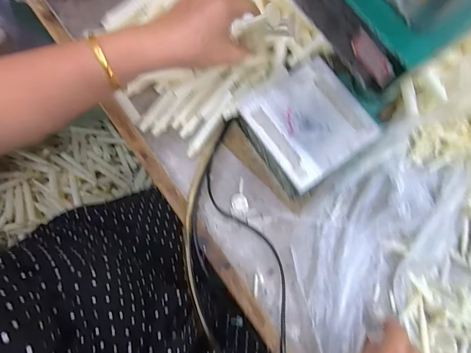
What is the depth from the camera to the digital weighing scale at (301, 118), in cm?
40.2
